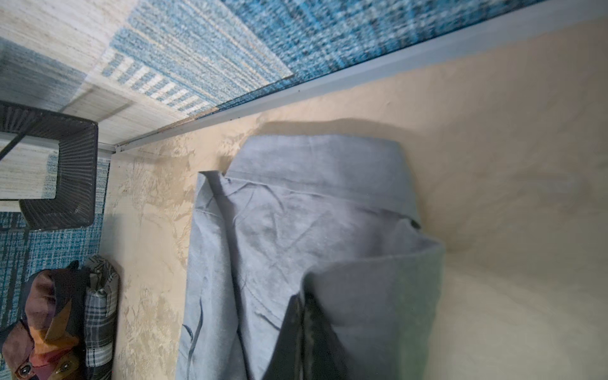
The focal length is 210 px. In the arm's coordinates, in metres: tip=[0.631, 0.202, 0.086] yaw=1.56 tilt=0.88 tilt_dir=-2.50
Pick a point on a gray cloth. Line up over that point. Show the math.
Gray cloth: at (307, 219)
Going straight down, the gripper lands at: (352, 283)
Offset right in the image ≈ -0.022 m
Offset up in the image ≈ 0.040 m
Image right, in the arm's axes = (cos(yaw), sin(yaw)) = (cos(1.56), sin(1.56)) = (0.011, 1.000)
Image up, in the arm's axes = (-sin(yaw), cos(yaw)) = (-1.000, 0.011)
Move = offset right · image right + offset up · image up = -0.022 · (0.011, 1.000) + 0.040 · (-1.000, 0.011) = (-0.040, -0.022) m
Target = tip + move = (0.631, 0.202) + (-0.040, -0.022) = (0.591, 0.180) m
Length of the move = √((-0.040)² + (-0.022)²) = 0.046 m
Already lined up (within 0.02 m)? 0.046 ≥ 0.02, so no
